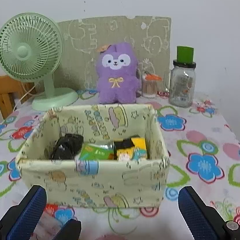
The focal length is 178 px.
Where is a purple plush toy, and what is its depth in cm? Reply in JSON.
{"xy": [118, 74], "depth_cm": 52.1}
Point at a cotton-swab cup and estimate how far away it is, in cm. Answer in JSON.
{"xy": [149, 85], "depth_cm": 56.3}
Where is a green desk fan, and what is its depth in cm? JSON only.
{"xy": [32, 56], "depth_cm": 41.5}
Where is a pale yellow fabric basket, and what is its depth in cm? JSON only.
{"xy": [96, 187], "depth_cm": 22.0}
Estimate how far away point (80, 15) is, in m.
0.523
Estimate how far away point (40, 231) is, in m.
0.219
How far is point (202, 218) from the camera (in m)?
0.077
